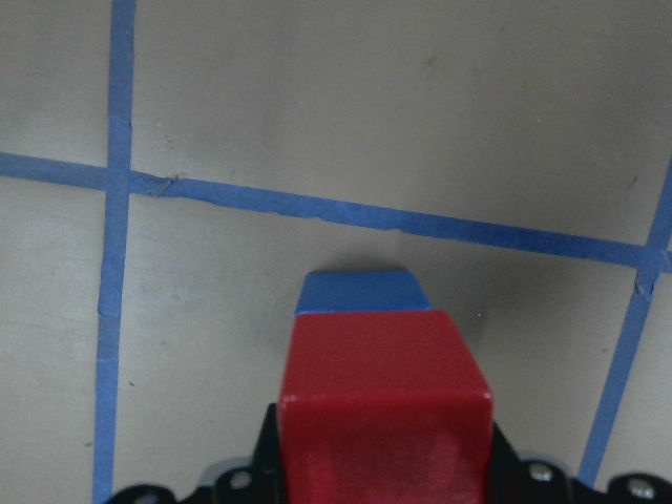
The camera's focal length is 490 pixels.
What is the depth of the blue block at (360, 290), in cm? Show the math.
Real span ≈ 4.8 cm
Edges: (300, 293), (421, 288)
Apparent span = √((421 − 300)² + (293 − 288)²) = 121 px
Distance from the camera = focal length × real span ÷ apparent span = 490 × 4.8 ÷ 121 = 19.4 cm
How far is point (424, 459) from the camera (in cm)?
11.6
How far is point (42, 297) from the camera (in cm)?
22.2
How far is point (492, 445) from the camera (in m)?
0.124
